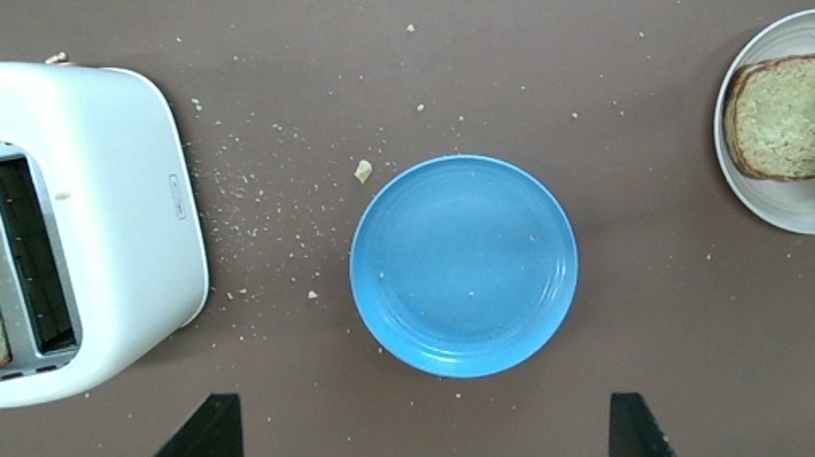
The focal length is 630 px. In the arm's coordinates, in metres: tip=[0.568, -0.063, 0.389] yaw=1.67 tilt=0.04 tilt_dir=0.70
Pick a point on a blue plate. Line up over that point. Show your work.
Blue plate: at (464, 248)
Where the gripper would land: (445, 188)
Offset right in the image: about 0.016 m
Offset up in the image: about -0.055 m
Image right, in the arm's axes = (cos(yaw), sin(yaw)) = (cos(1.67), sin(1.67)) = (-0.099, 0.995)
Image up, in the arm's axes = (-sin(yaw), cos(yaw)) = (-0.995, -0.099)
Move = offset right * image right + offset up * image up = 0.016 * (-0.099, 0.995) + (-0.055) * (-0.995, -0.099) = (0.053, 0.021) m
New position = tip + move = (0.568, -0.063) + (0.053, 0.021) = (0.621, -0.042) m
Distance to move = sqrt(0.053^2 + 0.021^2) = 0.057 m
Lined up already (within 0.02 m)? 0.057 >= 0.02, so no
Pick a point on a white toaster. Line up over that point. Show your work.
White toaster: at (66, 155)
Where the gripper would land: (445, 188)
Offset right in the image: about -0.233 m
Offset up in the image: about 0.048 m
Image right, in the arm's axes = (cos(yaw), sin(yaw)) = (cos(1.67), sin(1.67)) = (-0.099, 0.995)
Image up, in the arm's axes = (-sin(yaw), cos(yaw)) = (-0.995, -0.099)
Move = offset right * image right + offset up * image up = -0.233 * (-0.099, 0.995) + 0.048 * (-0.995, -0.099) = (-0.025, -0.237) m
New position = tip + move = (0.568, -0.063) + (-0.025, -0.237) = (0.543, -0.300) m
Distance to move = sqrt((-0.025)^2 + (-0.237)^2) = 0.238 m
Lined up already (within 0.02 m)? 0.238 >= 0.02, so no
